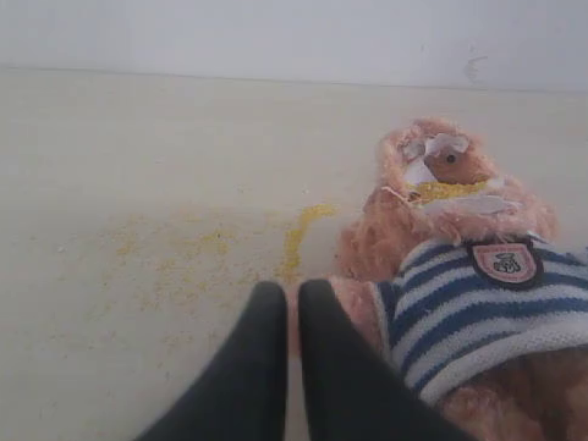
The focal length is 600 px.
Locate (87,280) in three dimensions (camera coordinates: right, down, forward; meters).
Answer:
(-0.134, 0.038, 0.397)

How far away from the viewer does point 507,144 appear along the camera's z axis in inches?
22.10

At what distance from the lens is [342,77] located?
66.1 cm

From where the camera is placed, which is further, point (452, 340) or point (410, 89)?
point (410, 89)

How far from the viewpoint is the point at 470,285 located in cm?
27.9

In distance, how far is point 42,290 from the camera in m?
0.39

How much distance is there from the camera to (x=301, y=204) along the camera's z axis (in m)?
0.47

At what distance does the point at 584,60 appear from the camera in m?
0.63

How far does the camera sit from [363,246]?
38.2cm

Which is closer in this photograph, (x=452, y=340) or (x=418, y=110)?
(x=452, y=340)

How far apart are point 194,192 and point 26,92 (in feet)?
0.89

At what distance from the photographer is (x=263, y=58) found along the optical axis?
65.3 centimetres

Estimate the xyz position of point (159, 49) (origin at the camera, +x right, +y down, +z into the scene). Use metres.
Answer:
(-0.150, -0.190, 0.656)

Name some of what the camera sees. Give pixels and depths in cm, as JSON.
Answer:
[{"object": "bear", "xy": [511, 306], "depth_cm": 26.5}]

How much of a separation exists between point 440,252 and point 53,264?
257mm

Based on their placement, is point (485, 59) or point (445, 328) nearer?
point (445, 328)

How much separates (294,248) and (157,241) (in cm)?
9.8

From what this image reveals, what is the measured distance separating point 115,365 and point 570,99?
0.54 m
